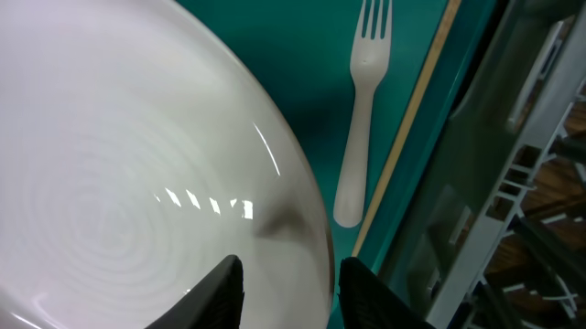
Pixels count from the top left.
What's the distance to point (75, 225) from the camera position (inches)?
About 4.8 inches from the camera.
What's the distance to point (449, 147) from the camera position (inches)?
About 6.9 inches from the camera.
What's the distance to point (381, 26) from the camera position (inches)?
About 7.7 inches from the camera.
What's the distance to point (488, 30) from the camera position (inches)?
About 6.7 inches from the camera.
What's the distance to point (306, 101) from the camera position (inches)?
About 8.7 inches from the camera.
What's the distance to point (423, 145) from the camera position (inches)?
About 7.7 inches from the camera.
